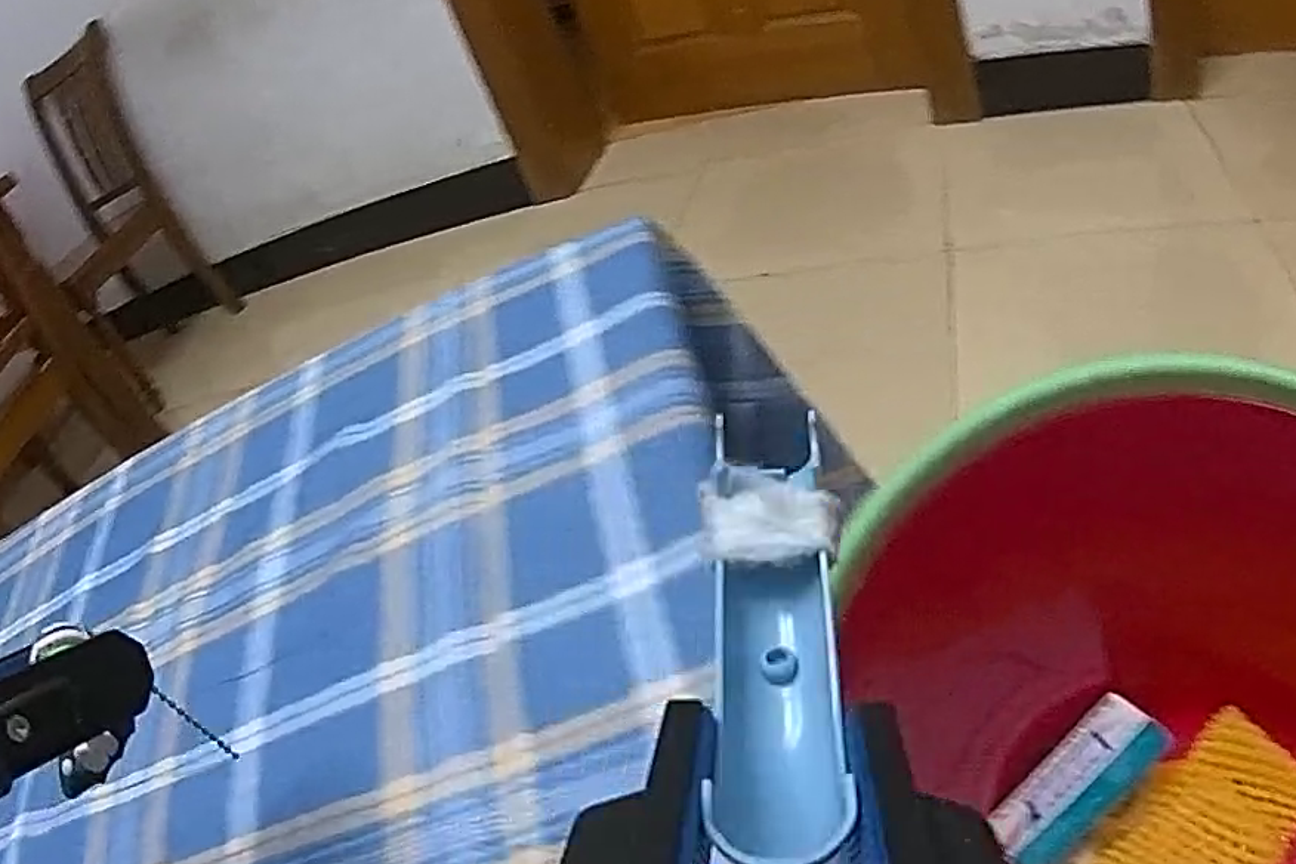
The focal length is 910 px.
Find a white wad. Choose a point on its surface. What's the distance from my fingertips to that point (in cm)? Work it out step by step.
Where the fingertips would meet: pixel (779, 749), depth ≈ 12.9 cm
White wad: pixel (767, 520), depth ≈ 13.6 cm
Ahead = object depth − fingertip depth = 13.6 − 12.9 = 0.7 cm
Right of the fingertips ≈ -0.2 cm
Down from the fingertips ≈ -3.3 cm
Distance = √(ahead² + right² + down²) = √(0.7² + (-0.2)² + (-3.3)²) = 3.4 cm
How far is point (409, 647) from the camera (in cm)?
28.3
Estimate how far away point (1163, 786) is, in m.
0.391
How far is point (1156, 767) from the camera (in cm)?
39.8
